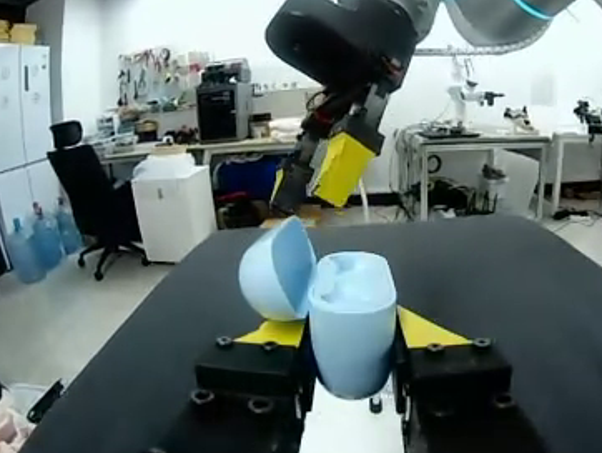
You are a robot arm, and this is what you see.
Operator: Depth estimate for the spot at pixel (198,185), please.
A: 140cm
B: 85cm
C: 51cm
D: 231cm
Robot: D
Operator: Could you estimate how far the spot at pixel (218,199) is from the camera?
A: 83cm
B: 154cm
C: 286cm
D: 533cm
Robot: C
Operator: Depth-wise, which is further back, the spot at pixel (228,147) or the spot at pixel (564,342)?
A: the spot at pixel (228,147)
B: the spot at pixel (564,342)
Robot: A
Operator: Which is nearer in depth, the spot at pixel (355,403) or the spot at pixel (355,217)?
A: the spot at pixel (355,217)
B: the spot at pixel (355,403)
Robot: B
Operator: How far do you reckon the spot at pixel (228,147) is from the spot at pixel (554,129)?
A: 262cm
B: 128cm
Robot: A
Operator: From this vantage point, how far off is the spot at pixel (554,129)?
A: 219cm
B: 102cm
C: 48cm
Robot: A
Operator: Please estimate how far the spot at pixel (218,199) lies from the spot at pixel (355,217).
A: 114cm
B: 239cm
Robot: A
